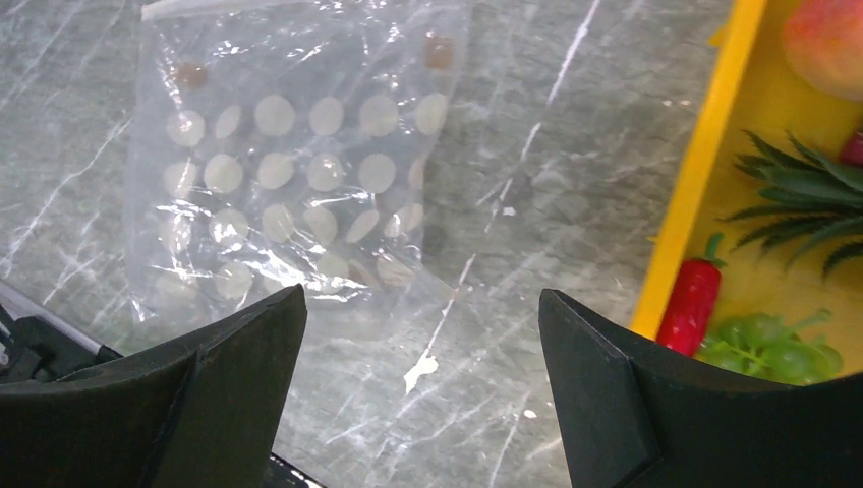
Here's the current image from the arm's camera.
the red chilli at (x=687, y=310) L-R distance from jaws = Right: 150 millimeters.
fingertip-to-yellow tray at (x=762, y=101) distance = 256 millimeters.
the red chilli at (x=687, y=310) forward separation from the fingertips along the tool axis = 53 millimeters.
